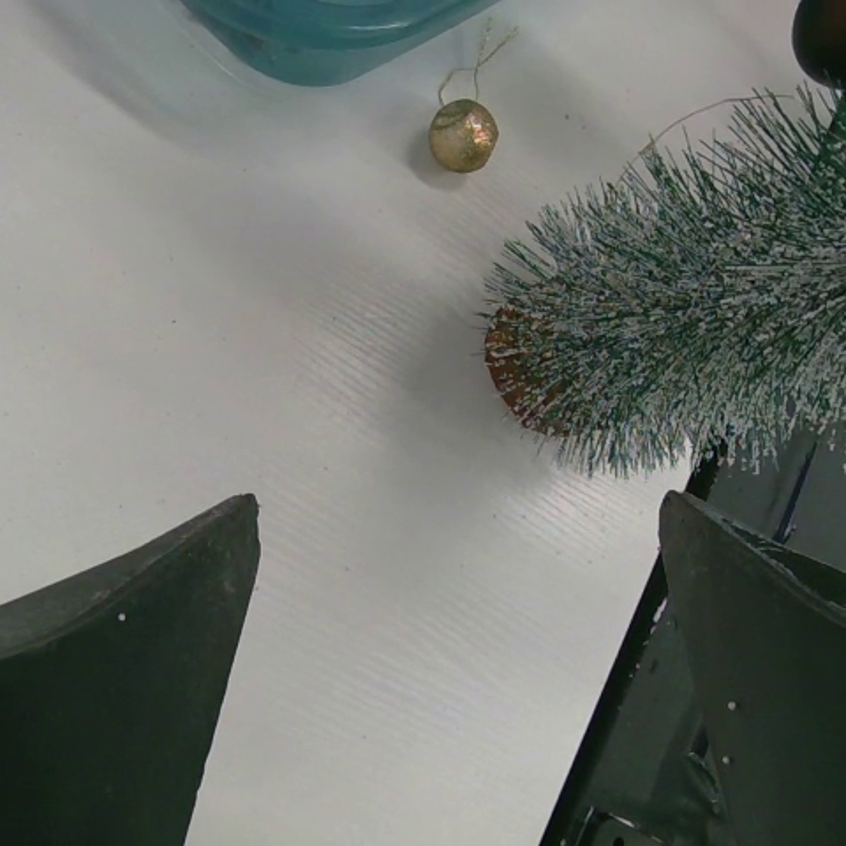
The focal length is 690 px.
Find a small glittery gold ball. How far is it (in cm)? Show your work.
Location: (462, 133)
Opposite edges: (446, 168), (479, 103)
Size in the image = sqrt((479 - 446)^2 + (168 - 103)^2) = 73 px
Actual size ≈ 3.8 cm
Distance = focal length * actual size / size in the image = 690 * 3.8 / 73 = 35.9 cm
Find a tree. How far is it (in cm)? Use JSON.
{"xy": [809, 272], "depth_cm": 19.6}
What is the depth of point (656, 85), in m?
0.458
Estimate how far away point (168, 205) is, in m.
0.328
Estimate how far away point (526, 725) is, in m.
0.349
